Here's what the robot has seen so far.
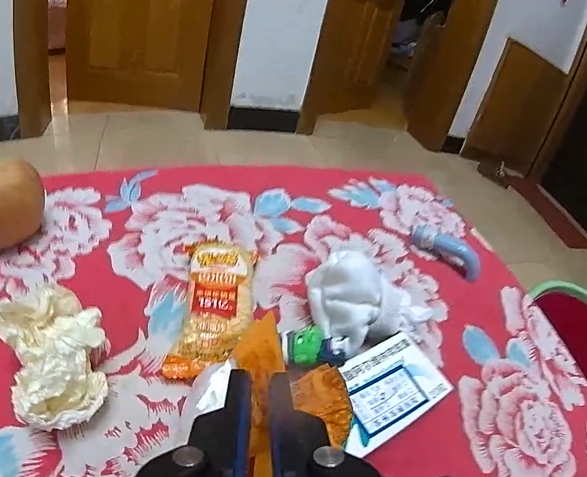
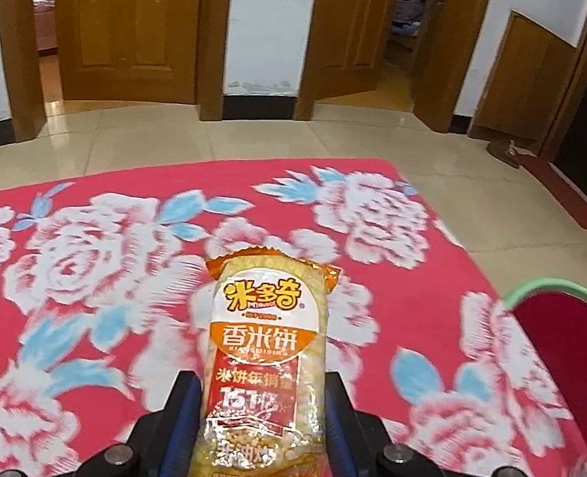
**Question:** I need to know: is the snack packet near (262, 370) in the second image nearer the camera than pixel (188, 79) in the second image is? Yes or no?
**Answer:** yes

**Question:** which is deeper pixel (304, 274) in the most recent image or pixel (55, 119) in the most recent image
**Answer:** pixel (55, 119) in the most recent image

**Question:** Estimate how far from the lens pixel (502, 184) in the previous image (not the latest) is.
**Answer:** 216 centimetres

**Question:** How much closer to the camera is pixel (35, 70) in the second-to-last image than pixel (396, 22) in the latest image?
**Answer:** 202 centimetres

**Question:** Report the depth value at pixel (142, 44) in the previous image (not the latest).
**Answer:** 164 centimetres

